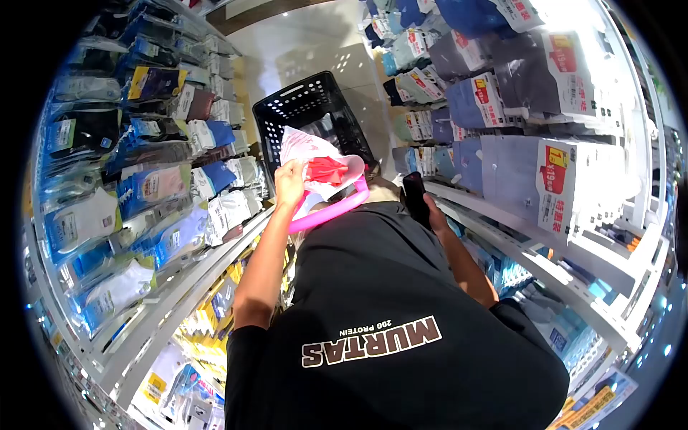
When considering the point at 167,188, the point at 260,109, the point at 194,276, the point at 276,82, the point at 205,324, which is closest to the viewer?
the point at 167,188

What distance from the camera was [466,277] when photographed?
0.433m

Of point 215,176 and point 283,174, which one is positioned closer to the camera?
point 283,174

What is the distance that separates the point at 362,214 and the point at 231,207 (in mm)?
548

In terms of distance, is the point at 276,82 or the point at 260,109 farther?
the point at 276,82

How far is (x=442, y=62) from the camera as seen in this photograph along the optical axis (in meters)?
0.407

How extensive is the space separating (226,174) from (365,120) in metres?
0.976

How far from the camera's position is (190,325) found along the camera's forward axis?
0.483 metres

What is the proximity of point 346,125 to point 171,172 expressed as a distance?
3.502ft

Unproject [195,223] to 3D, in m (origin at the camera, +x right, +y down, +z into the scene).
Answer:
(-0.448, -0.016, 0.484)

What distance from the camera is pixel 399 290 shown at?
0.252m

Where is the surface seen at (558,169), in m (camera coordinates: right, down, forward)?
(0.250, -0.075, 0.180)

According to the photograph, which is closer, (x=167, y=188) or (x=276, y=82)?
(x=167, y=188)

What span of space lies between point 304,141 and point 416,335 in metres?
0.600

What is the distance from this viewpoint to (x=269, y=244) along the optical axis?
0.397 m

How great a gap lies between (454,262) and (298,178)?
40.3cm

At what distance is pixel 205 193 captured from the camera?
0.613m

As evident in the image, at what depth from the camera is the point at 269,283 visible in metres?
0.378

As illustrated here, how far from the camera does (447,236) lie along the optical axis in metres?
0.516

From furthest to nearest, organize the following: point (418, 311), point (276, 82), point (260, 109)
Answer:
point (276, 82)
point (260, 109)
point (418, 311)

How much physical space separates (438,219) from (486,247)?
15.6 centimetres

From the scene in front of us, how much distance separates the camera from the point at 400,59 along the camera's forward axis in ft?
2.021

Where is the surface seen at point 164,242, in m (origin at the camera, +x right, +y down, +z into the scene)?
(-0.454, 0.031, 0.364)
